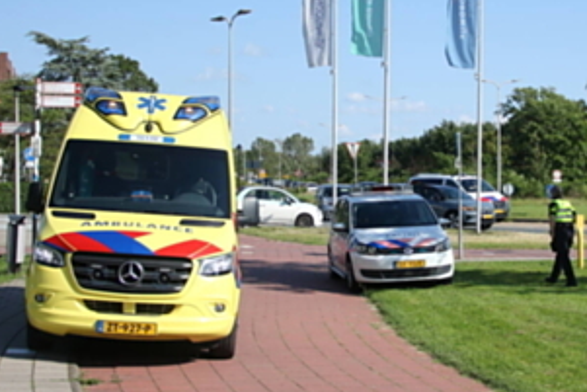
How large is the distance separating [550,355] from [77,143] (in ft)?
17.7

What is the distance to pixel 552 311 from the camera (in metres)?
13.4

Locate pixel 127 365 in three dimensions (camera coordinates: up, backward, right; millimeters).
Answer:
(-1633, -9837, -1578)

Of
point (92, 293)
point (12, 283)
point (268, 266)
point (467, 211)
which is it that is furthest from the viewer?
point (467, 211)

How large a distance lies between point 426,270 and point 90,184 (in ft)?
24.9

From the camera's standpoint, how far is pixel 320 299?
15924 millimetres

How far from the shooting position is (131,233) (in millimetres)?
9650

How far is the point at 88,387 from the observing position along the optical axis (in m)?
8.82

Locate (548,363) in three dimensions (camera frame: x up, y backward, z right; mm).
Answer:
(-1653, -9585, 2509)

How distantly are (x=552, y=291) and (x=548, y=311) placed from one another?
2.91m

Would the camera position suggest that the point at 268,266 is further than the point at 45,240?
Yes

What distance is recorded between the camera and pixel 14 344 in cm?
1079

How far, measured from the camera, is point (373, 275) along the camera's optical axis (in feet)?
54.3

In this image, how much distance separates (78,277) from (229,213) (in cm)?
176

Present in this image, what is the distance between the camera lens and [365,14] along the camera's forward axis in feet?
82.8

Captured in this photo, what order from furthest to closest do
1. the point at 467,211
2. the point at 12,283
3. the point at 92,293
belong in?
the point at 467,211
the point at 12,283
the point at 92,293

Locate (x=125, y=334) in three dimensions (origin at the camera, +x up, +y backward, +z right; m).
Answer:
(-1.27, -9.40, -1.53)

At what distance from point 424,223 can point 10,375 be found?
9693 mm

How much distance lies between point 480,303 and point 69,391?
294 inches

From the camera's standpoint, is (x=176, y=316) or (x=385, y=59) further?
(x=385, y=59)

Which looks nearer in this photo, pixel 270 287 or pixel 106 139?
pixel 106 139

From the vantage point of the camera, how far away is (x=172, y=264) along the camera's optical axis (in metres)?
9.47

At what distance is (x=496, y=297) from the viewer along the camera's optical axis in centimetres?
1529
